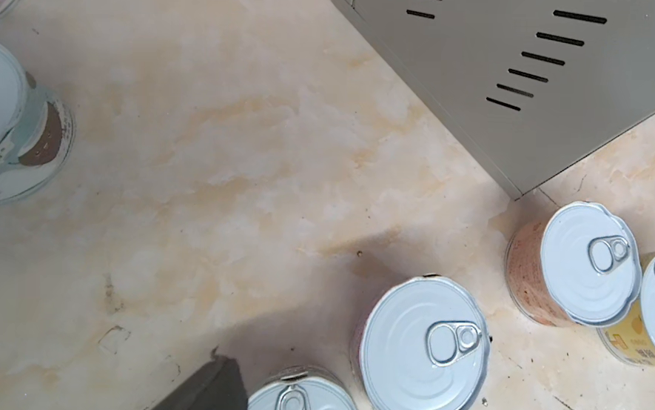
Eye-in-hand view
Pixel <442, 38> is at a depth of 300 mm.
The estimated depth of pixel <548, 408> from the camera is 346 mm.
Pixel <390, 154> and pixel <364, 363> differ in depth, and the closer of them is pixel <364, 363>.
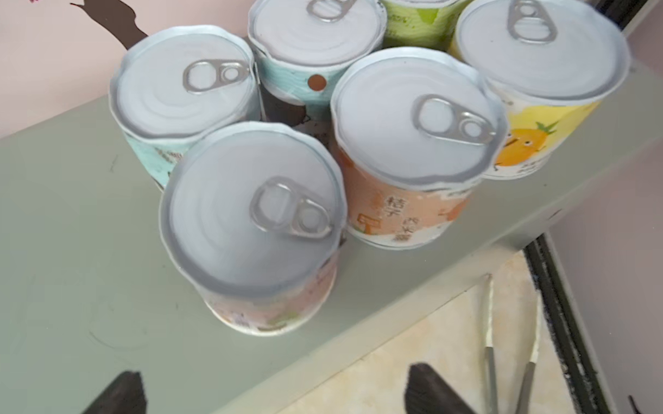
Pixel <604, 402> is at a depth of 564 mm.
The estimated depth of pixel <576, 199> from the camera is 268 mm.
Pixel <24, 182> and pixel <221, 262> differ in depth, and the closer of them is pixel <221, 262>.
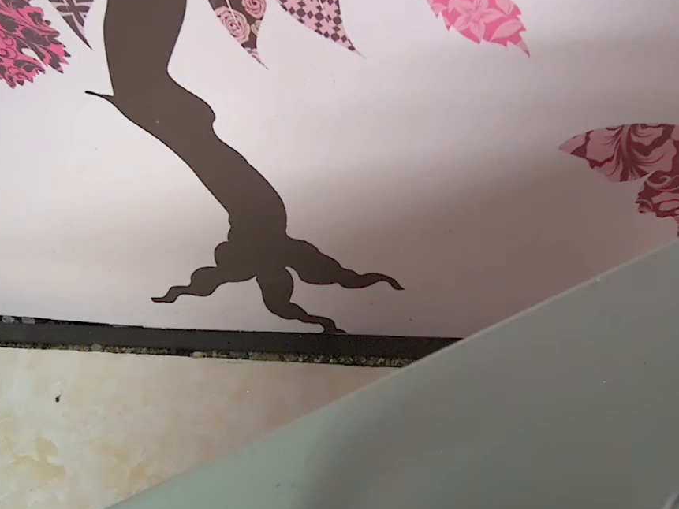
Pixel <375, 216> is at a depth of 424 mm.
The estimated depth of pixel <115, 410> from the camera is 520 mm.
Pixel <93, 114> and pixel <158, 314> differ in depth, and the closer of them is pixel <93, 114>.
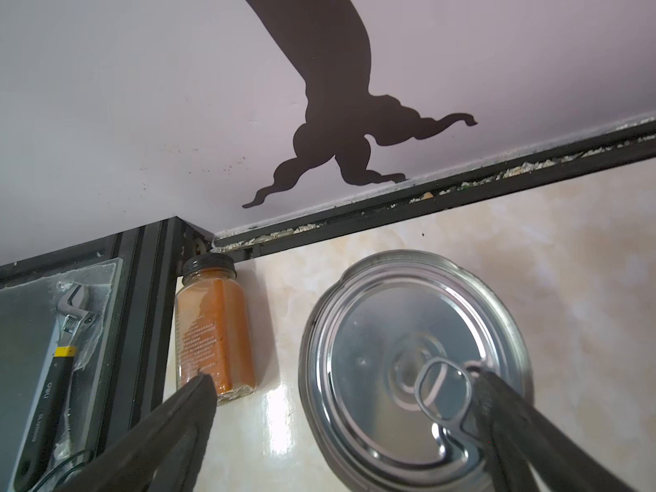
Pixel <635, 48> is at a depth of 198 mm.
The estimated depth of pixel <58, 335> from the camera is 297 mm.
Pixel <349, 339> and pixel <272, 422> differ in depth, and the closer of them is pixel <349, 339>.
